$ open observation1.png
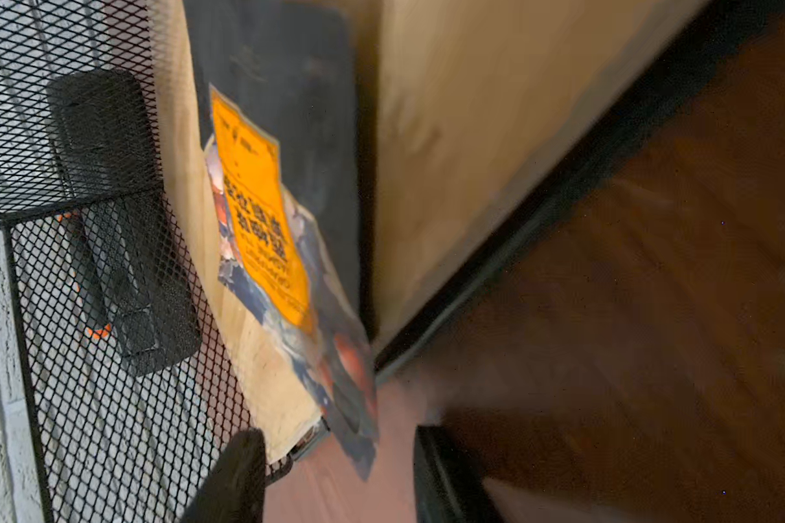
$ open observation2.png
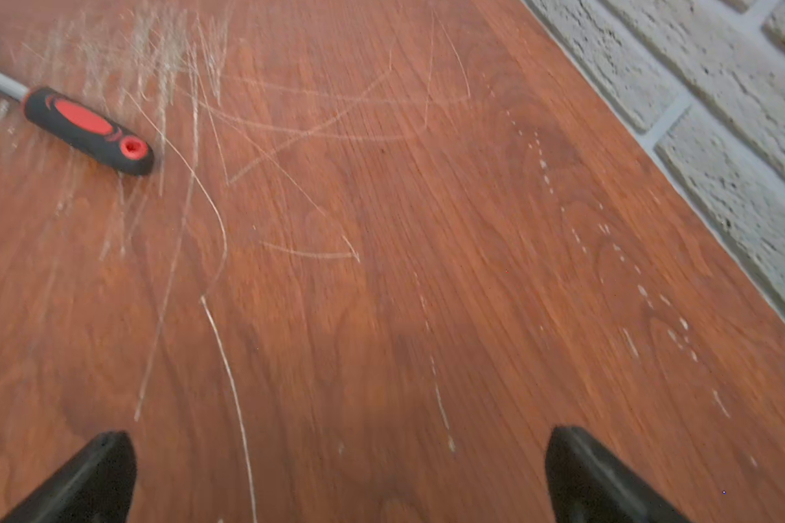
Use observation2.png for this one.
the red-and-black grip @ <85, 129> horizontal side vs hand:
left
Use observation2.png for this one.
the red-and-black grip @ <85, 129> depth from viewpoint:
19 centimeters
